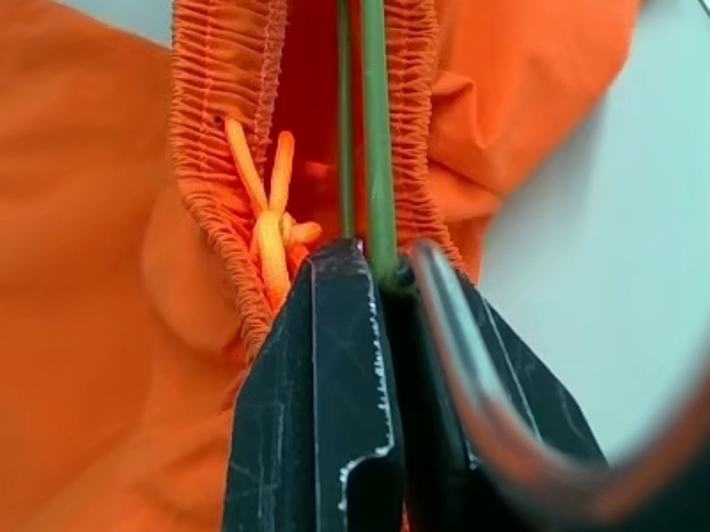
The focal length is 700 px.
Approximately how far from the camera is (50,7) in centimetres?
26.7

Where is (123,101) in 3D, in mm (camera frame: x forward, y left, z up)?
(264, 90, 63)

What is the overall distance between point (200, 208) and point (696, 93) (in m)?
0.254

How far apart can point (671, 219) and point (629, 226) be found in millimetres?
19

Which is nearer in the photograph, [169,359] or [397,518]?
[397,518]

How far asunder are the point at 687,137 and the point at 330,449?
0.285 metres

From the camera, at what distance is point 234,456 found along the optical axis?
0.214 ft

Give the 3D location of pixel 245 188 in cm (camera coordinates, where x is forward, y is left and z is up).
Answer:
(13.2, 2.1, 1.5)

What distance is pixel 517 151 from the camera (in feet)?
0.757

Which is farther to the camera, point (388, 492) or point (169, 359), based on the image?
point (169, 359)

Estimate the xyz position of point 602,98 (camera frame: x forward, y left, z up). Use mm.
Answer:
(293, -104, 70)

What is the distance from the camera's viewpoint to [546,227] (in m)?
0.277

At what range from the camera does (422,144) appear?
12.7cm

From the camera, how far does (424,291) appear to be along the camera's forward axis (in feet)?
0.259

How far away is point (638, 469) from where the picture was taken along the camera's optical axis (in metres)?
0.067

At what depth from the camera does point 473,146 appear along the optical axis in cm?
22.1

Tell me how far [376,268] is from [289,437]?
31 millimetres

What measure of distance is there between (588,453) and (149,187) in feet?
0.715

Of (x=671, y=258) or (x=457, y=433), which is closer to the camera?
(x=457, y=433)

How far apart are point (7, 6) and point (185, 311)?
17.2 centimetres

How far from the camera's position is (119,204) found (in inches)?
10.04
